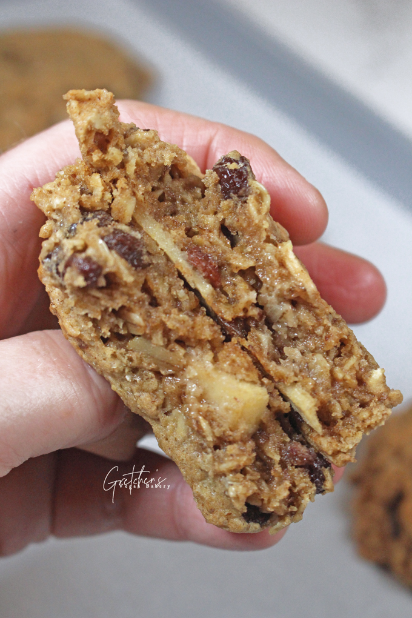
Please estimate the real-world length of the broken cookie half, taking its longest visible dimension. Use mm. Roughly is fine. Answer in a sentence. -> It's about 88 millimetres long.
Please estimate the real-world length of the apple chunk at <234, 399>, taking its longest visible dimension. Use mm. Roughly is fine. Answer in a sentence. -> It's about 14 millimetres long.
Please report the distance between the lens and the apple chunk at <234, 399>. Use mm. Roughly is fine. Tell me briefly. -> 146 millimetres from the camera.
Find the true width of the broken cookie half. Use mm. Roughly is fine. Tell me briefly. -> 41 millimetres wide.
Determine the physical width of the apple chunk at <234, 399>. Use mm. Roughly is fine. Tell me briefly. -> Close to 8 millimetres.
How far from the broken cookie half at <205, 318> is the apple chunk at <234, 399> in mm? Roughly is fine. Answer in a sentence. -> I'd say 16 millimetres.
